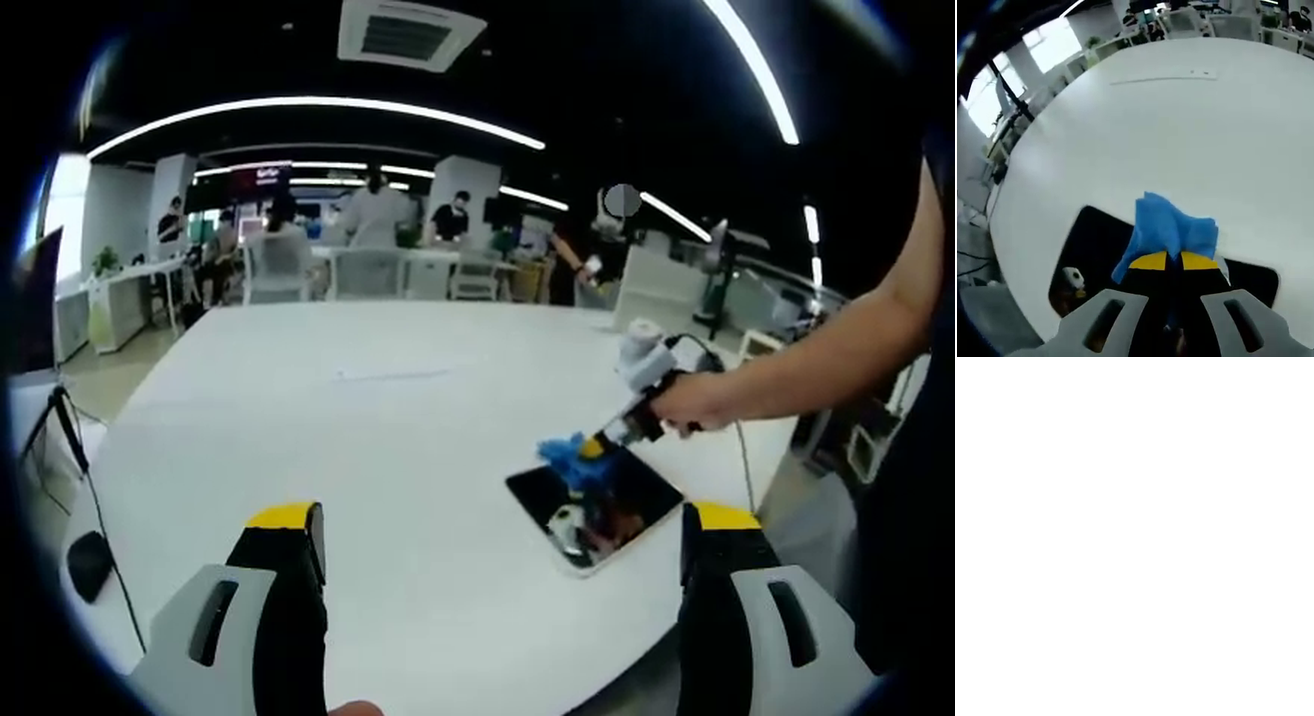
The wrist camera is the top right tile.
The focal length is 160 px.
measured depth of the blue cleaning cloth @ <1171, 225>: 11 centimeters.
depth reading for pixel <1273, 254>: 8 centimeters.
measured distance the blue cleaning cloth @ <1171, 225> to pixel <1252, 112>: 20 centimeters.
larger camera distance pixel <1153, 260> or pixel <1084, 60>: Pixel <1084, 60>.
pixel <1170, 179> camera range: 17 centimeters.
